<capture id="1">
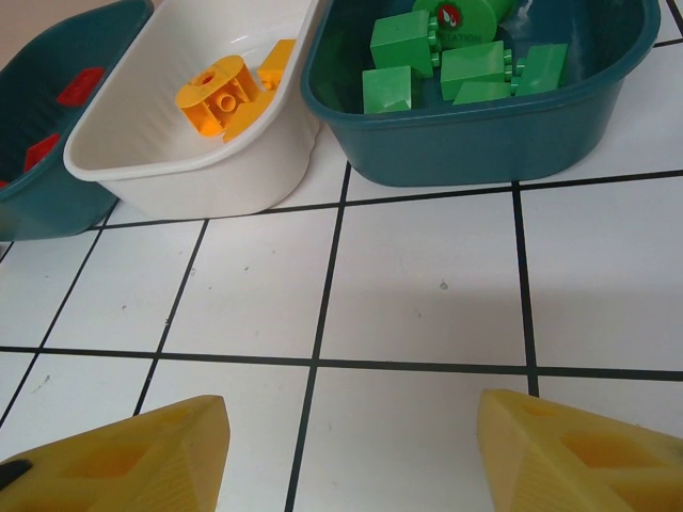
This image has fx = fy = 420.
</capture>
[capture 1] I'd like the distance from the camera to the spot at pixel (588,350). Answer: 0.174 metres.
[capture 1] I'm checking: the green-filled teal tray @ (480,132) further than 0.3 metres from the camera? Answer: No.
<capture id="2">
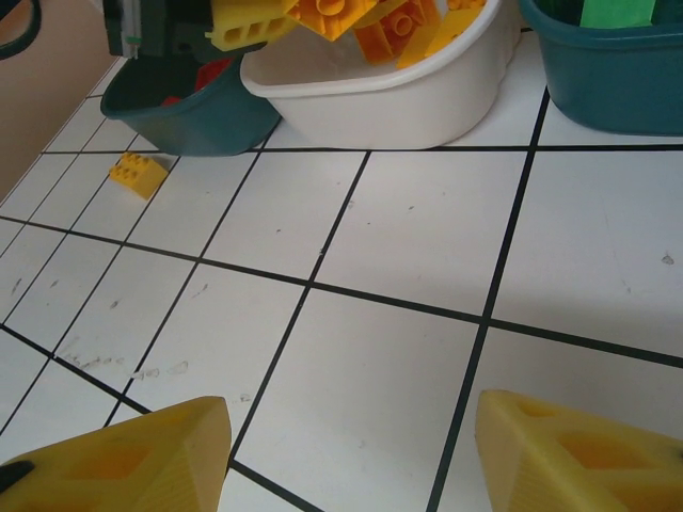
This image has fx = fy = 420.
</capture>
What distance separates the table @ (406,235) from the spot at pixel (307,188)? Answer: 0.086 metres.
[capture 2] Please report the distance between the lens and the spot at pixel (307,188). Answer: 0.283 metres.
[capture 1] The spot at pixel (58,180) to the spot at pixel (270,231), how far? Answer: 0.153 metres.
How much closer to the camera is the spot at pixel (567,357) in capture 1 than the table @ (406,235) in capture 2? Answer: 0.055 metres.
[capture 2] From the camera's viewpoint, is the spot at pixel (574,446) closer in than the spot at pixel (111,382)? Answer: Yes.
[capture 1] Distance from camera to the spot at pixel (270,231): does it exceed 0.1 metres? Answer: Yes.
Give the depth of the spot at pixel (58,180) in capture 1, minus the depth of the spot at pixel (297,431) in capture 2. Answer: 0.085 metres.
